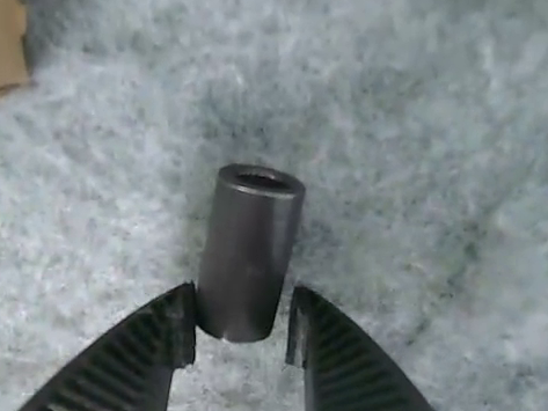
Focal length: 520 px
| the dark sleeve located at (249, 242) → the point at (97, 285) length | 4.3cm. |
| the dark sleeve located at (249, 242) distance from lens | 10.1cm. |
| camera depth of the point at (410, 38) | 10.5cm. |
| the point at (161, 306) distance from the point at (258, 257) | 2.5cm. |
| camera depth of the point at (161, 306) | 11.0cm. |
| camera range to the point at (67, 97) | 10.7cm. |
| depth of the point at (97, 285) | 12.1cm. |
